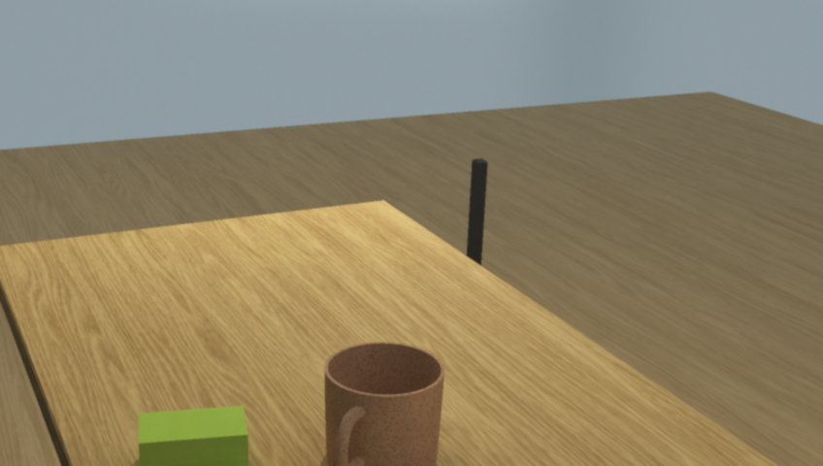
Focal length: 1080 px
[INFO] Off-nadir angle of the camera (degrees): 70°
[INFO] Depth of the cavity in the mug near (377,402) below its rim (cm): 7.7 cm
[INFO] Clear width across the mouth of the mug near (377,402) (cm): 8.9 cm
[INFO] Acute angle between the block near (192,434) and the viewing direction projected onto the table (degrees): 76°
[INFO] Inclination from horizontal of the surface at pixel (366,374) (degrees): 88°
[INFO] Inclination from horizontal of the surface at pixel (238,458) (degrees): 90°
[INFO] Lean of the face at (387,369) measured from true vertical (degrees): 2°
